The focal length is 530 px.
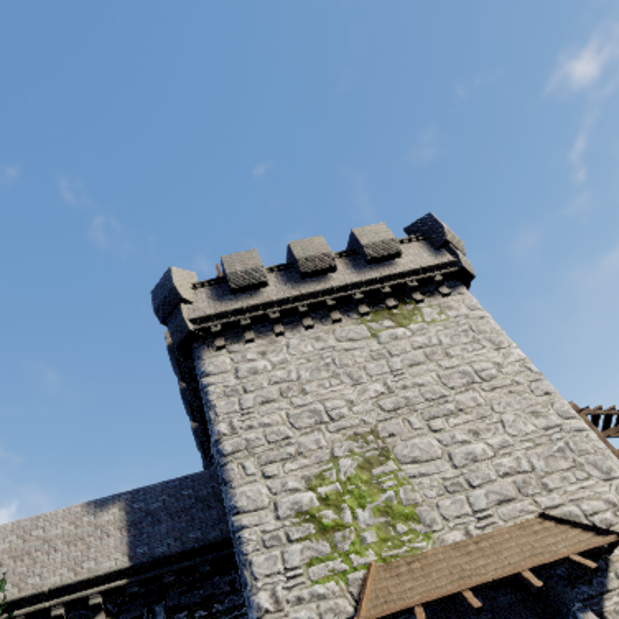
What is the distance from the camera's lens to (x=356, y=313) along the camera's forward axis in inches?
715

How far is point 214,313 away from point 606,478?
12.2 metres

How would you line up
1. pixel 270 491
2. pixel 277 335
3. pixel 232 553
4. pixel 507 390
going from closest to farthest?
pixel 270 491, pixel 232 553, pixel 507 390, pixel 277 335

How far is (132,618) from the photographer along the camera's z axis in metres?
13.0

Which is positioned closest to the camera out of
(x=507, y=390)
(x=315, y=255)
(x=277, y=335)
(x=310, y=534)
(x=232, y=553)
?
(x=310, y=534)

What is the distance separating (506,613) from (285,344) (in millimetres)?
9573

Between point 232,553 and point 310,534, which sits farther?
point 232,553

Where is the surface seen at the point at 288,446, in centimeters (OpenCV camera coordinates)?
(-58, 377, 1388)

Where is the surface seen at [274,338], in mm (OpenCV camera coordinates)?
(-1209, 1049, 17342)

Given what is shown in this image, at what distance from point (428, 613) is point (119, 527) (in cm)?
922

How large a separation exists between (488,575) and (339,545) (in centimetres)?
321

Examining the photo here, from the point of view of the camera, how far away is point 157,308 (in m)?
18.5

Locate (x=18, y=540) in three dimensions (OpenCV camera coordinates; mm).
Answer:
(-8571, 6848, 14538)

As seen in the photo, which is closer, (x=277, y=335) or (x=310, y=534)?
(x=310, y=534)

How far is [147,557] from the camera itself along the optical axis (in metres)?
14.0

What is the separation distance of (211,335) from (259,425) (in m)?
4.32

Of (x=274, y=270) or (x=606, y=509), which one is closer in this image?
(x=606, y=509)

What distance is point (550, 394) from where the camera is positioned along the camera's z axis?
15025mm

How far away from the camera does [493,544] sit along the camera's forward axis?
11351 millimetres

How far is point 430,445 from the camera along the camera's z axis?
1377 centimetres

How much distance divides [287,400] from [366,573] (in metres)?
5.51

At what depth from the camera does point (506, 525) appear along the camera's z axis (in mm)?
11924

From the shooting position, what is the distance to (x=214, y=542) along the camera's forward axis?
46.9 ft
